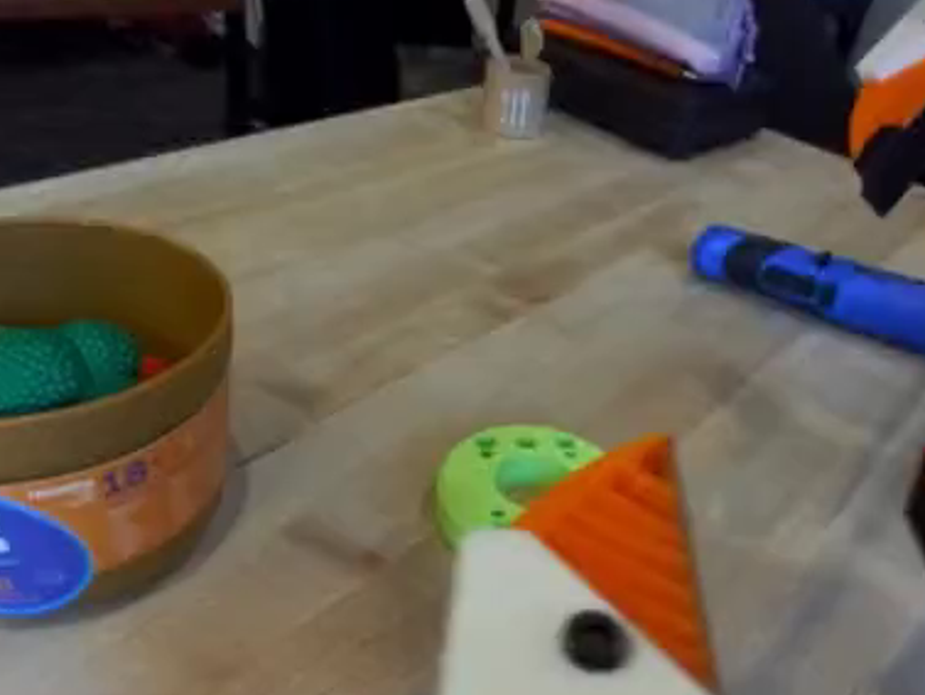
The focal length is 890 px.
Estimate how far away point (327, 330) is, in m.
0.52
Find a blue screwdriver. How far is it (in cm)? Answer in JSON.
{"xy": [847, 291], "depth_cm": 60.6}
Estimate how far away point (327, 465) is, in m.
0.42
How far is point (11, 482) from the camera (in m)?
0.28
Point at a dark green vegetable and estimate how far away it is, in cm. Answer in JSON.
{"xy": [30, 369], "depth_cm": 28.4}
